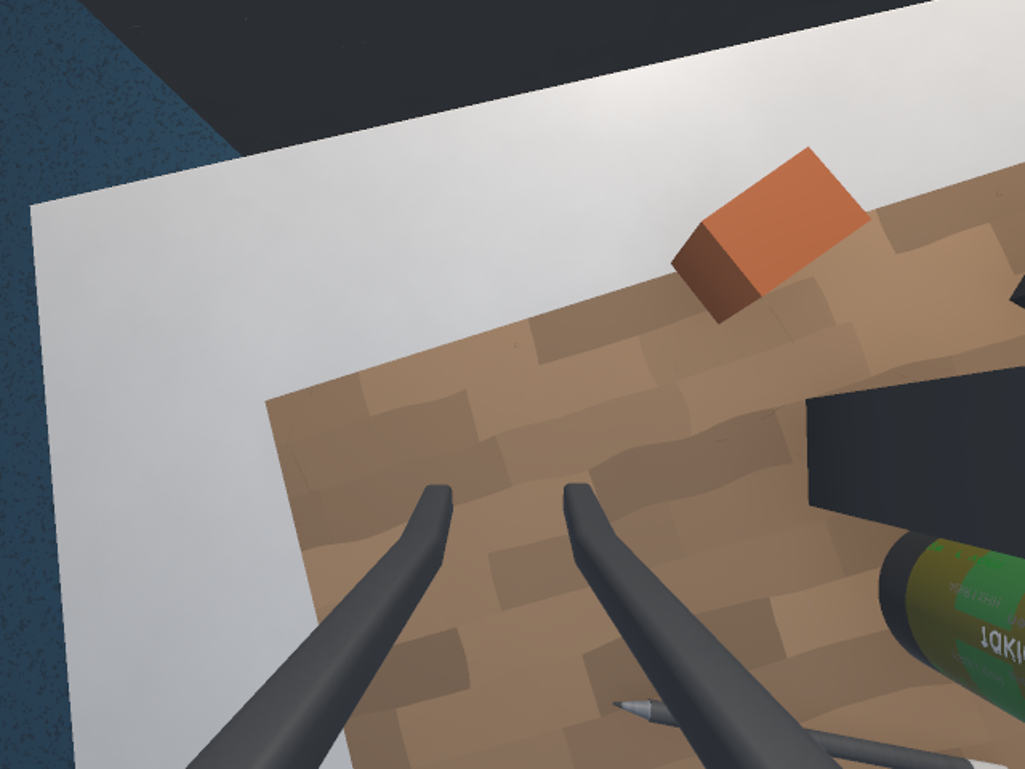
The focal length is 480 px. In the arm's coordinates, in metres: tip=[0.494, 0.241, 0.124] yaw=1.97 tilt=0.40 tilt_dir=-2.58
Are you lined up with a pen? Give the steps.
Pen: pixel (838, 745)
Spot straight below the gripper: (520, 475)
Offset right in the picture ≈ 0.120 m
Offset up in the picture ≈ -0.101 m
Picture right, in the arm's axes = (cos(yaw), sin(yaw)) = (cos(1.97), sin(1.97)) = (-0.389, 0.921)
Picture up, in the arm's axes = (-sin(yaw), cos(yaw)) = (-0.921, -0.389)
Move = offset right × picture right + offset up × picture up = 0.120 × (-0.389, 0.921) + (-0.101) × (-0.921, -0.389) = (0.046, 0.150) m
Goal = tip + move = (0.494, 0.241) + (0.046, 0.150) = (0.540, 0.391) m
Length of the move = √(0.046² + 0.150²) = 0.157 m
Lined up (within 0.02 m)? 0.157 ≥ 0.02, so no
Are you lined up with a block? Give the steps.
Block: pixel (767, 234)
Spot straight below the gripper: (520, 475)
Offset right in the picture ≈ 0.090 m
Offset up in the picture ≈ 0.088 m
Picture right, in the arm's axes = (cos(yaw), sin(yaw)) = (cos(1.97), sin(1.97)) = (-0.389, 0.921)
Picture up, in the arm's axes = (-sin(yaw), cos(yaw)) = (-0.921, -0.389)
Move = offset right × picture right + offset up × picture up = 0.090 × (-0.389, 0.921) + 0.088 × (-0.921, -0.389) = (-0.116, 0.049) m
Goal = tip + move = (0.494, 0.241) + (-0.116, 0.049) = (0.378, 0.290) m
Length of the move = √((-0.116)² + 0.049²) = 0.126 m
Lined up (within 0.02 m)? 0.126 ≥ 0.02, so no
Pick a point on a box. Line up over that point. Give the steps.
Box: pixel (926, 457)
Spot straight below the gripper: (520, 475)
Offset right in the picture ≈ 0.120 m
Offset up in the picture ≈ 0.010 m
Picture right, in the arm's axes = (cos(yaw), sin(yaw)) = (cos(1.97), sin(1.97)) = (-0.389, 0.921)
Picture up, in the arm's axes = (-sin(yaw), cos(yaw)) = (-0.921, -0.389)
Move = offset right × picture right + offset up × picture up = 0.120 × (-0.389, 0.921) + 0.010 × (-0.921, -0.389) = (-0.056, 0.107) m
Goal = tip + move = (0.494, 0.241) + (-0.056, 0.107) = (0.438, 0.348) m
Length of the move = √((-0.056)² + 0.107²) = 0.121 m
Lined up to begin with (within 0.02 m)? 0.121 ≥ 0.02, so no
